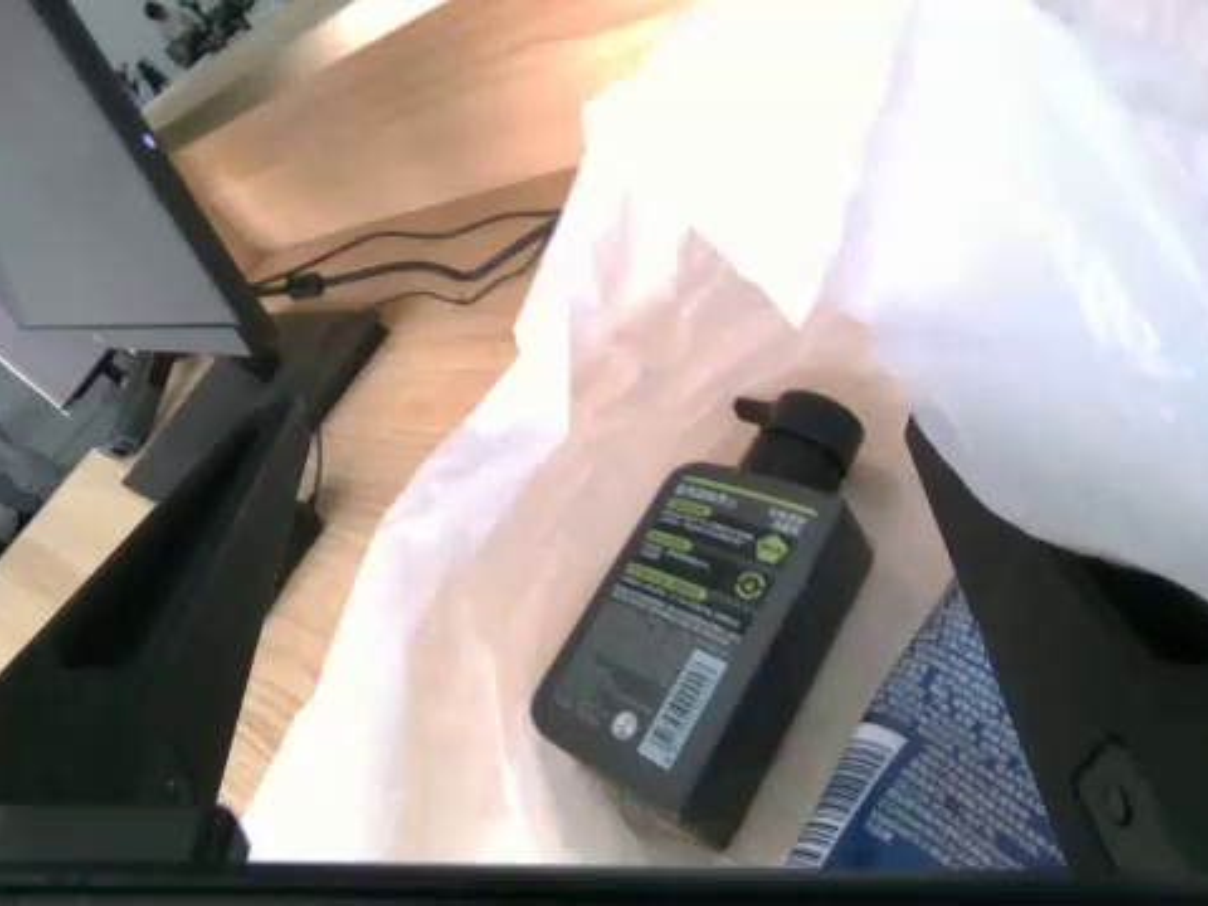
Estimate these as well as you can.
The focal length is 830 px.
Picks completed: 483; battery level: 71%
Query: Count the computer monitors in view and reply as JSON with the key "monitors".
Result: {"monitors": 1}
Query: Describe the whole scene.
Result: A dark pump bottle with a printed label lies on crumpled white plastic on a wooden desk, between two black gripper fingers. A blue package with white print and a barcode is at the lower right. A monitor stands at the left, with black cables running behind it.
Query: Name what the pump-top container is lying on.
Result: A white plastic sheet or bag
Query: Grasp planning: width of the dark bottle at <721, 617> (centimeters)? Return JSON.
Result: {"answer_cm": 7.0}
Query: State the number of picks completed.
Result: 483 picks
